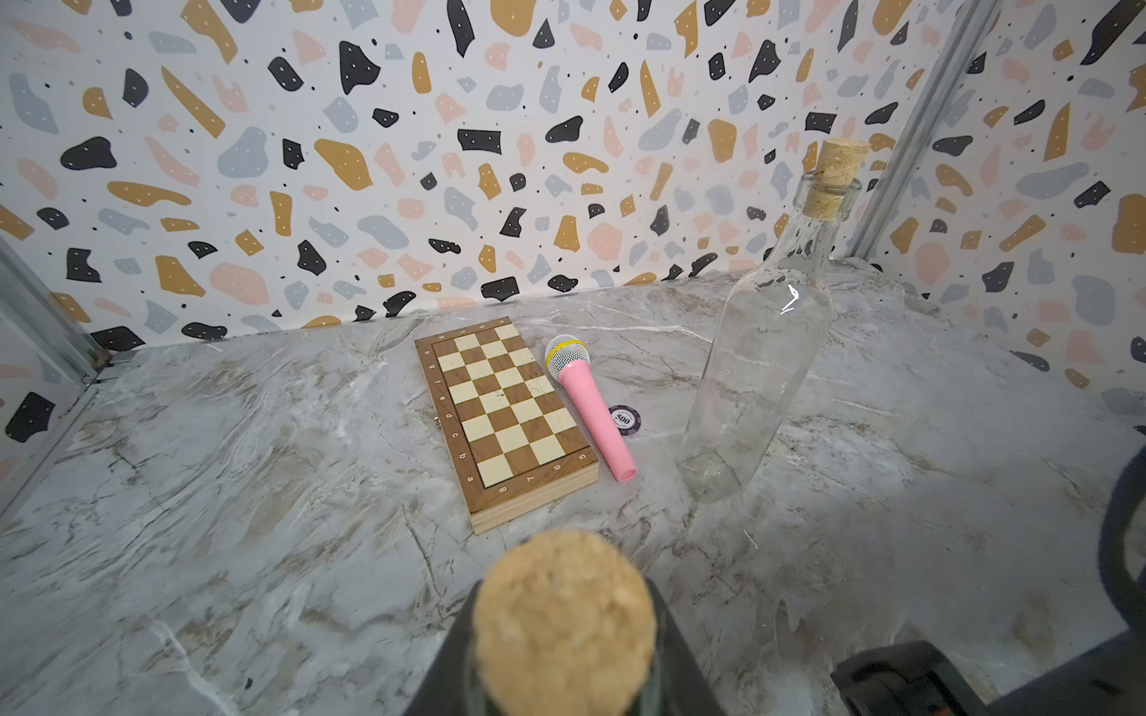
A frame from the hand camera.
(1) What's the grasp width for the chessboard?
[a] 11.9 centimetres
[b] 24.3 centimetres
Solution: [a] 11.9 centimetres
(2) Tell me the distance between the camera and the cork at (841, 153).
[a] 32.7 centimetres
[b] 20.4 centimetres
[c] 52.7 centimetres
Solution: [b] 20.4 centimetres
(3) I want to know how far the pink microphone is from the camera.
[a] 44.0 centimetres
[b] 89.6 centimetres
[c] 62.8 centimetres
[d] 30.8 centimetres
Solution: [a] 44.0 centimetres
